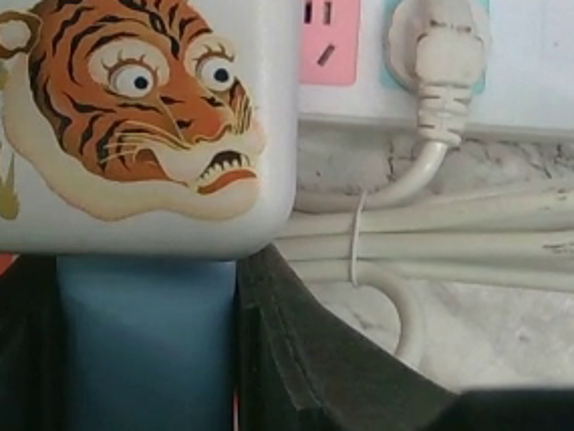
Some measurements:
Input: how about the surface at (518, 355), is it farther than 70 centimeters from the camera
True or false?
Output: False.
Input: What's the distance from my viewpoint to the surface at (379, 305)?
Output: 29.5 centimeters.
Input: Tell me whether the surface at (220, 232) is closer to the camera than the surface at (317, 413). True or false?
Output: False.
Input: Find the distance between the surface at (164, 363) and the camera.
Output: 11.3 centimeters.
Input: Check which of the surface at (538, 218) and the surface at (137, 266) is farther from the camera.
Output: The surface at (538, 218).
